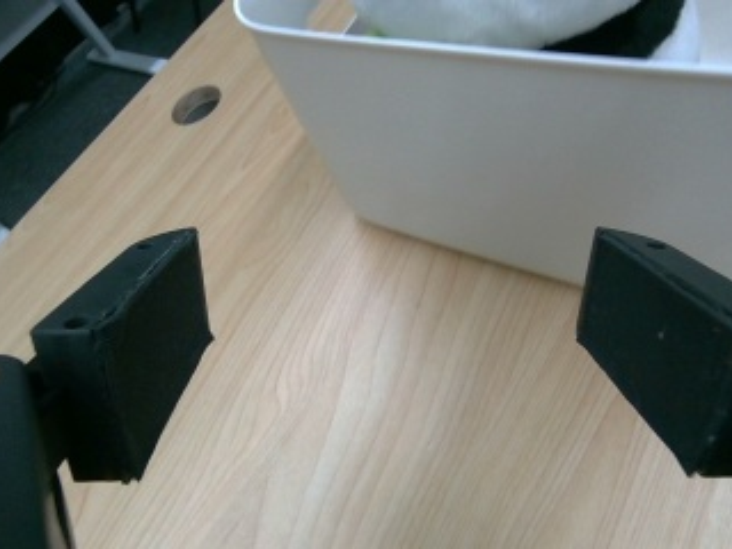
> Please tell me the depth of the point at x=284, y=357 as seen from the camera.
I'd estimate 281 mm.
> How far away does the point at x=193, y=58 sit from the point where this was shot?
Somewhere near 480 mm.
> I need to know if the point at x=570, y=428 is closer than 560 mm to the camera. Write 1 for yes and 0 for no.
1
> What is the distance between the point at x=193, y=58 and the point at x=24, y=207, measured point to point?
I'd say 1324 mm.
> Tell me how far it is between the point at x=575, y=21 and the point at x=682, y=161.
About 63 mm.
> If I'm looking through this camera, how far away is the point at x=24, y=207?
Roughly 1484 mm.
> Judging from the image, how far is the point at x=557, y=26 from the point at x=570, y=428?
Estimated: 167 mm.
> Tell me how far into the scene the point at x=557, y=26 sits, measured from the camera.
Approximately 174 mm.
